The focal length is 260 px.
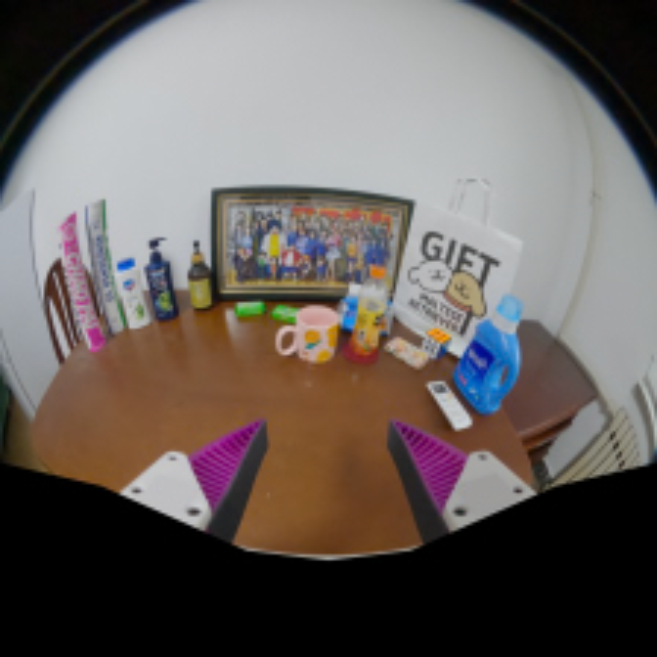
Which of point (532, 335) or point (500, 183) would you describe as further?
point (532, 335)

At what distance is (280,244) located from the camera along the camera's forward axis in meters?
0.73

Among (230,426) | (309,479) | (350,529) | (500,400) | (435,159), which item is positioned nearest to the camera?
(350,529)

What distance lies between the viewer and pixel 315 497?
31.9 centimetres

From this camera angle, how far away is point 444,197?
0.74 metres

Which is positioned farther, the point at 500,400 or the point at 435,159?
the point at 435,159

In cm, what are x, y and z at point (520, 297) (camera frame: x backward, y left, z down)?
(-97.9, -92.3, -14.2)

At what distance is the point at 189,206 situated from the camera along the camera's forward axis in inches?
26.53

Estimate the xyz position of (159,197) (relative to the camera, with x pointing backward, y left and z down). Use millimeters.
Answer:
(-634, 575, -436)

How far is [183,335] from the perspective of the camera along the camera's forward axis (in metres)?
0.60

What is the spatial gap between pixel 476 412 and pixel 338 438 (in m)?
0.32

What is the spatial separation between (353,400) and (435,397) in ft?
0.57

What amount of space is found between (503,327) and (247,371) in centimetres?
53.5

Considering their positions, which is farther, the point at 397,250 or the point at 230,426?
the point at 397,250

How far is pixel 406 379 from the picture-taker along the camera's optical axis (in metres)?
0.55

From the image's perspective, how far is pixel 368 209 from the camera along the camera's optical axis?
729mm

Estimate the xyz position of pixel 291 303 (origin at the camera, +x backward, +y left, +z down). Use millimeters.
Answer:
(-796, 120, -74)

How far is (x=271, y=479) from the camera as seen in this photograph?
1.102 feet

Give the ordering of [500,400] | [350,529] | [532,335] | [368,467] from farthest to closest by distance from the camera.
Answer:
[532,335] → [500,400] → [368,467] → [350,529]

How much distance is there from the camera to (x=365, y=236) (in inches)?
29.81

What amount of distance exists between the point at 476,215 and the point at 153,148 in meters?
1.16

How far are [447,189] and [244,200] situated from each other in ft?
2.19

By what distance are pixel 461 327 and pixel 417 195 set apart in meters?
0.46
